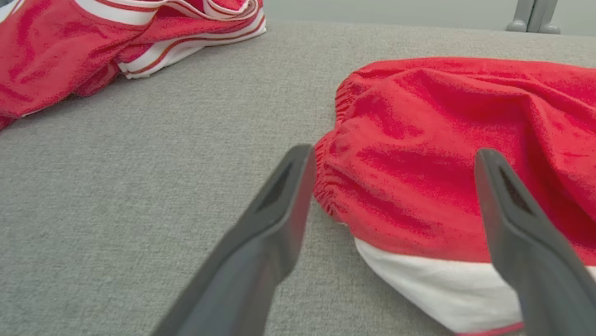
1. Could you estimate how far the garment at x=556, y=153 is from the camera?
about 16.9 cm
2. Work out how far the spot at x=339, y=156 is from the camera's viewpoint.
about 19.2 cm
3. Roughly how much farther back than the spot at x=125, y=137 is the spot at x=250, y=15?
about 7.4 cm
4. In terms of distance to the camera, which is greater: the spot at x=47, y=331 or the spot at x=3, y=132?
the spot at x=3, y=132
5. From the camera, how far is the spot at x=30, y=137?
about 31.1 cm
